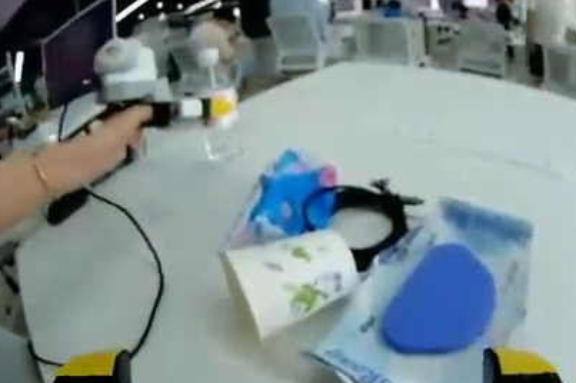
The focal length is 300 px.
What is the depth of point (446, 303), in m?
0.197
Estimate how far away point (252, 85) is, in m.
2.697
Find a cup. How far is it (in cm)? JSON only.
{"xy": [280, 280], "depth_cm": 18.3}
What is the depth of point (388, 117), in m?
0.520
